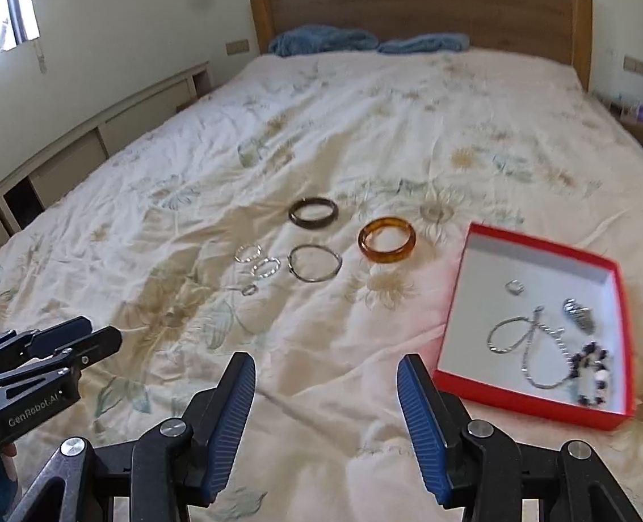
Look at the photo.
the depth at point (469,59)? 45.4 inches
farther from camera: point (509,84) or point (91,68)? point (91,68)
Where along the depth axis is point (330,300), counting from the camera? 15.7 inches
